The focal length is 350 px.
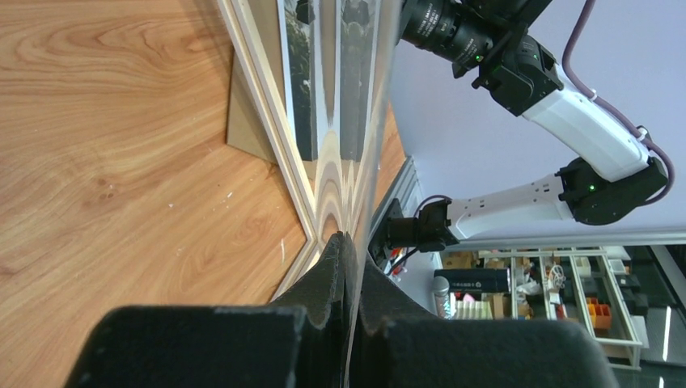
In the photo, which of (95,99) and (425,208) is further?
(425,208)

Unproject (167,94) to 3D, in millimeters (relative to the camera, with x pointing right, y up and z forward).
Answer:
(-165, 93, 314)

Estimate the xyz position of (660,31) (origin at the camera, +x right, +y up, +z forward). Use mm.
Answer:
(598, 319, 667)

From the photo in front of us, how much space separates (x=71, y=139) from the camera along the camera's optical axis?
9.58 inches

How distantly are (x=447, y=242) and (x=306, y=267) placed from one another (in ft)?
1.026

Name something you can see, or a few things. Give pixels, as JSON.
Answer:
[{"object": "thin pane", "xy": [360, 162]}]

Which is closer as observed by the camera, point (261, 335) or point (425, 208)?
point (261, 335)

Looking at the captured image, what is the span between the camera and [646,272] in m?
4.089

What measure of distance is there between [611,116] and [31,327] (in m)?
0.604

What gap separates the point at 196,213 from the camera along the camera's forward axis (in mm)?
330

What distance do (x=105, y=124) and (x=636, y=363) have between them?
5.027 metres

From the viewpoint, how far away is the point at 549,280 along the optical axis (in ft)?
13.881

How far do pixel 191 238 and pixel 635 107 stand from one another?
0.898 m

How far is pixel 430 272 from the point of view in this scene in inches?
39.67

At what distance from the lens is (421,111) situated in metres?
0.907

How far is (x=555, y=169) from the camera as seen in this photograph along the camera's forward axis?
2.863 feet

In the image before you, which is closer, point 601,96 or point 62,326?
point 62,326

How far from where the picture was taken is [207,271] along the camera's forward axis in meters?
0.335
